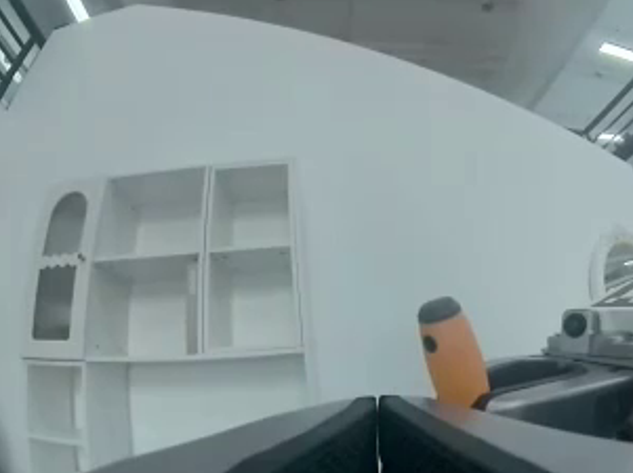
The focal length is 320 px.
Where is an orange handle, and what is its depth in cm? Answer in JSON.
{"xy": [451, 354], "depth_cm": 14.0}
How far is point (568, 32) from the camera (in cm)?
451.9
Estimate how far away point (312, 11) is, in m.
4.13
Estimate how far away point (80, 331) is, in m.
0.77
